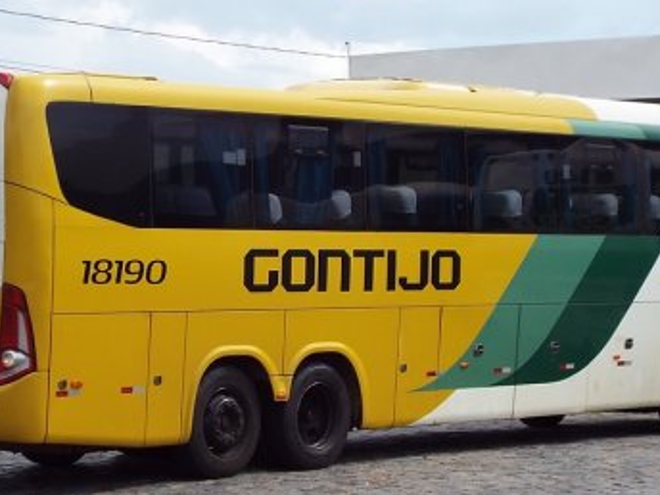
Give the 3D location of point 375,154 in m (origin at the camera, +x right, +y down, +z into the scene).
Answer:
(0.40, -0.83, 19.20)

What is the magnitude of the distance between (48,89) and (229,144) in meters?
1.92

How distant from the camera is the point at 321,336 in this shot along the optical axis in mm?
18719

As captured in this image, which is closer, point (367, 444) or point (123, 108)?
point (123, 108)

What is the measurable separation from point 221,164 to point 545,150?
4327 mm

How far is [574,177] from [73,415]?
6.67 metres

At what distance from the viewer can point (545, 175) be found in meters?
20.9

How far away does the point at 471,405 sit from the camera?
20.1 m

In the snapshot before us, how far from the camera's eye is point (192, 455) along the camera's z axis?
58.1 feet

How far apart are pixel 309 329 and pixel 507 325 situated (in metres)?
2.60

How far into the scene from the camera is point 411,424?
19711mm

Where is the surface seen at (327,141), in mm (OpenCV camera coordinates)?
(-25, -924, 18794)

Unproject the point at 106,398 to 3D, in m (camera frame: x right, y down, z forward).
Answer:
(-1.75, 1.18, 16.85)

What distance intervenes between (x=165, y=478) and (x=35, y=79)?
3.69 meters

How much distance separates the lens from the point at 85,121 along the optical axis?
16.8 m

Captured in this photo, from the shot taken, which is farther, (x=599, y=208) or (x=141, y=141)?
(x=599, y=208)

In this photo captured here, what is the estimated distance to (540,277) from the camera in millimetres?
20799

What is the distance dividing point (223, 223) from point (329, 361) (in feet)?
6.27

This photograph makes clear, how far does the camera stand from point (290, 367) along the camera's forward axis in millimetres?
18489

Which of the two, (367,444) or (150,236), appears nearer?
(150,236)

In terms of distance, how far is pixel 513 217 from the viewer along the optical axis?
2060cm
